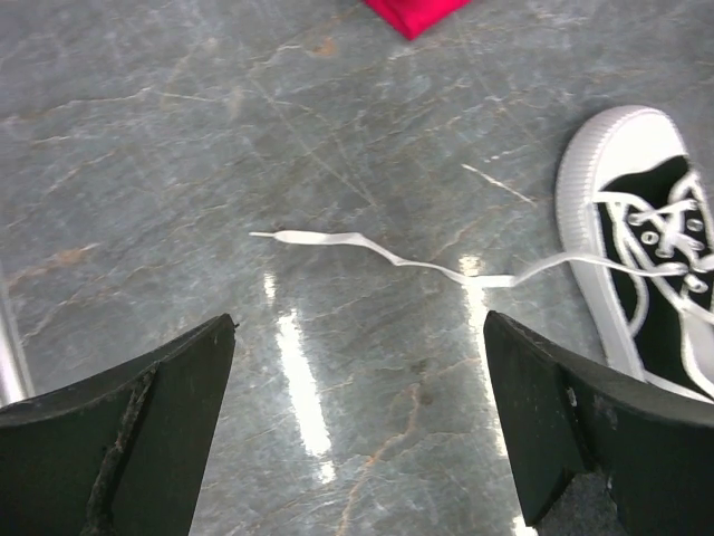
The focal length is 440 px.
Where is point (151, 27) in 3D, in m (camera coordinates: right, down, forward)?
(-0.152, -0.173, 0.310)

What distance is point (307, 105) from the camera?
1.063ft

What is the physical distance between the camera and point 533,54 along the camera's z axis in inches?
13.35

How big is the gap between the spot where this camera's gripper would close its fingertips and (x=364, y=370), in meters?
0.198

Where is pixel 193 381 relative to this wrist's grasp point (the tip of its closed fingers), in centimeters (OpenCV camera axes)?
(-4.3, 1.1, -3.5)

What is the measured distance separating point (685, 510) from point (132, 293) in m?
0.336

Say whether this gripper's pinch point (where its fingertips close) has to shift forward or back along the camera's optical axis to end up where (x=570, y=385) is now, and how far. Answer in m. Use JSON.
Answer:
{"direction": "back", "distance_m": 0.059}

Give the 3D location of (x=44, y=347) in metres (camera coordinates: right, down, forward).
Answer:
(-0.232, 0.057, 0.314)

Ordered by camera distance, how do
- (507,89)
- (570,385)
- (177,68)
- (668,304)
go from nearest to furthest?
(570,385), (668,304), (177,68), (507,89)

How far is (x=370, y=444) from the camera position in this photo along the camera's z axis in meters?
0.341

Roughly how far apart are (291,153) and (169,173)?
9.0 centimetres

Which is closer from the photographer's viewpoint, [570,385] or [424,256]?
[570,385]

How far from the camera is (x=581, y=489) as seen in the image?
8.4 centimetres

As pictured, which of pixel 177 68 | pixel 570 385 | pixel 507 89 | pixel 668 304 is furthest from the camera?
pixel 507 89

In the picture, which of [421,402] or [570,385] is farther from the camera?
[421,402]

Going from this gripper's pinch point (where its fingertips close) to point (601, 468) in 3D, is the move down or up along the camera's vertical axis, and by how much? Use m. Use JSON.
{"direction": "down", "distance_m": 0.017}

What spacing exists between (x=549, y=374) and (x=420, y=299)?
0.791 feet

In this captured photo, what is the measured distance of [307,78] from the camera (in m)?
0.323

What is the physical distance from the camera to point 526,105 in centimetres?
34.0

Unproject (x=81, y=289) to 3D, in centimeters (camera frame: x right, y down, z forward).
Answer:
(-20.4, 1.5, 31.5)

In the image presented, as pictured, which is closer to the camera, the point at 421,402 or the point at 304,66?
the point at 304,66

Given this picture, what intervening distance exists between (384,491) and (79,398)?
315mm

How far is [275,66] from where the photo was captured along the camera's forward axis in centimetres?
32.0

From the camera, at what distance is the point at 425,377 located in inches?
13.51

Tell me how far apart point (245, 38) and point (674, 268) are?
342 millimetres

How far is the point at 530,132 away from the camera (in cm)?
34.2

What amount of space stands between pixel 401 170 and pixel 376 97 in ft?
0.188
